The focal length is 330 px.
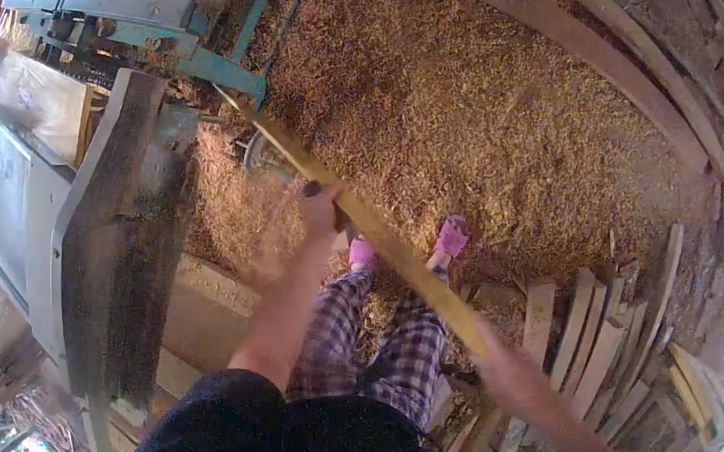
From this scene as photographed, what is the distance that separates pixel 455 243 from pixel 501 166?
328 mm

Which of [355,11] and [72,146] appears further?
[355,11]

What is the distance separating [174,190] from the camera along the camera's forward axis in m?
0.425

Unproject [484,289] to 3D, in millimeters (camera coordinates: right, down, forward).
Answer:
(468, 242, 1162)

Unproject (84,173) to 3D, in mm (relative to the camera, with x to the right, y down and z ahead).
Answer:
(-316, -56, 270)

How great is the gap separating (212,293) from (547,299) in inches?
53.35

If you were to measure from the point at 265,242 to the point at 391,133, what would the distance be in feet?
2.125

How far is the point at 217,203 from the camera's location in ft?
3.991

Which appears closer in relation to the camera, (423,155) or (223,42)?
(223,42)

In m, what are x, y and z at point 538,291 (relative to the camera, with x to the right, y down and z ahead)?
(0.694, 0.262, 1.116)

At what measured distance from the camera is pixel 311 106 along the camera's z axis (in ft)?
3.426

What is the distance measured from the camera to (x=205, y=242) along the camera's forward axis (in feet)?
4.081

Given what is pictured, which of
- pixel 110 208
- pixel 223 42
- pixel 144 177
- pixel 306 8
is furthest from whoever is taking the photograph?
pixel 306 8

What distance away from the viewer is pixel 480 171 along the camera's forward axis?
43.22 inches

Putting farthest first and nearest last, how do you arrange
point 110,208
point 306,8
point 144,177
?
point 306,8 > point 144,177 > point 110,208

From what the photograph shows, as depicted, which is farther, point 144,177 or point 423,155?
point 423,155

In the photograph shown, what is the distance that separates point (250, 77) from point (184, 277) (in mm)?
854

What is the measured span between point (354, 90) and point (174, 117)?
614 millimetres

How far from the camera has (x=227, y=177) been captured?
46.27 inches

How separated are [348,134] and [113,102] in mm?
860

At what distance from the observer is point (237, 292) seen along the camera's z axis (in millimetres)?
1253

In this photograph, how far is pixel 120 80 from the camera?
0.266 m

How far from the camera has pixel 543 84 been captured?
1016 mm
